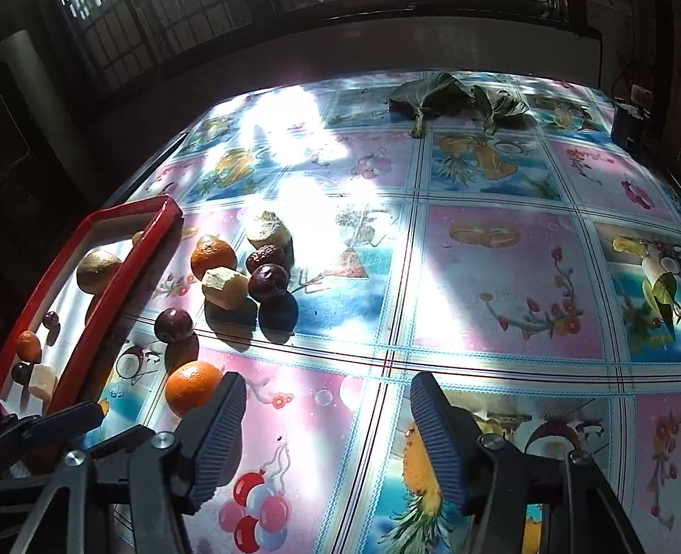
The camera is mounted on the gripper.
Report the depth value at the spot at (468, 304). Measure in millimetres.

roughly 187 mm

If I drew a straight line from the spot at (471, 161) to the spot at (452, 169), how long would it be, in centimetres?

roughly 2.7 cm

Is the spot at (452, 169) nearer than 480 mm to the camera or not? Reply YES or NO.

YES

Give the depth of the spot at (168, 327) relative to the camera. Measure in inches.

roughly 7.8 in

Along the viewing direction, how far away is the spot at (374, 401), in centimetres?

roughly 16.0 cm

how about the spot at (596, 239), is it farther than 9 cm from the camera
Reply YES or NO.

YES

